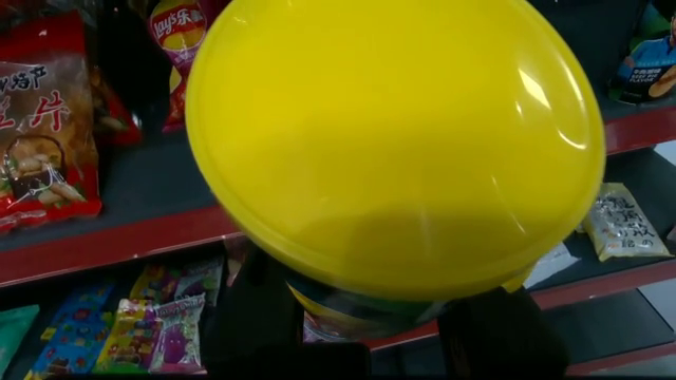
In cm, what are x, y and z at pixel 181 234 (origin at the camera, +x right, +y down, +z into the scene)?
(-16.8, 4.0, 36.4)

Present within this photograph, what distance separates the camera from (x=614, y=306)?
101.2 cm

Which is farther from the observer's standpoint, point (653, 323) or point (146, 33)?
point (653, 323)

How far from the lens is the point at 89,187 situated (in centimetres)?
39.1

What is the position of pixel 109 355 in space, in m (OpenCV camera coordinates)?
(-0.471, 0.324, 0.698)

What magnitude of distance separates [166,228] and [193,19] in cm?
27.5

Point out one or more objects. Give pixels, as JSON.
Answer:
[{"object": "yellow lid", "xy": [391, 148]}]

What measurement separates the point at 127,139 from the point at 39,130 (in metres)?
0.107

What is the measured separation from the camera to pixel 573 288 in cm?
67.7

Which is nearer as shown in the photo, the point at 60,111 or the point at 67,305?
the point at 60,111

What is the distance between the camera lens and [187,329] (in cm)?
68.1

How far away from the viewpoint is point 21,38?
0.425 meters

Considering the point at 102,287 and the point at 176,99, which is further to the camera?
the point at 102,287

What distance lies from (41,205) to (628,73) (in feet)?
2.192

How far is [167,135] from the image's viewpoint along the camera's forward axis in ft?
1.600

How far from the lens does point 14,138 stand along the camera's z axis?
388 millimetres

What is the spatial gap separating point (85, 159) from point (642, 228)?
3.278 ft

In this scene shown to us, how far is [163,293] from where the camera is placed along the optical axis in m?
0.763
